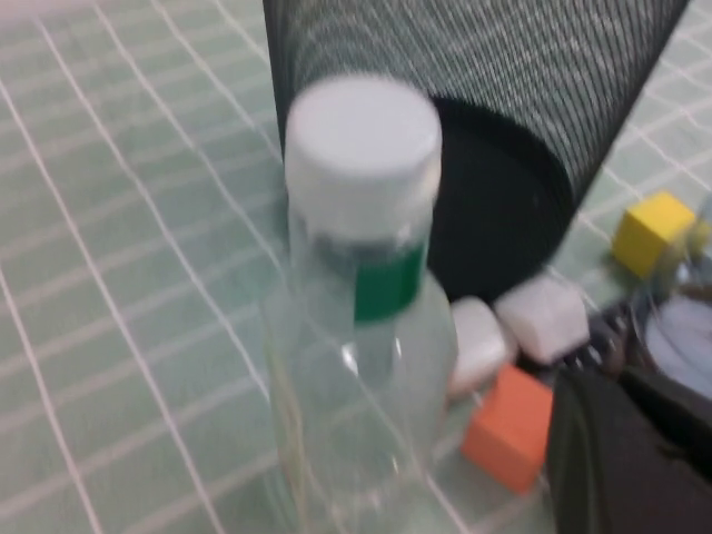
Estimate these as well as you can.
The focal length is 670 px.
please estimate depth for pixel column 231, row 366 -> 36.3 cm.
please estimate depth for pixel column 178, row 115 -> 50.6 cm.
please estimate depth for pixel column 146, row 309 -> 38.6 cm.
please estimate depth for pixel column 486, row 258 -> 36.1 cm.
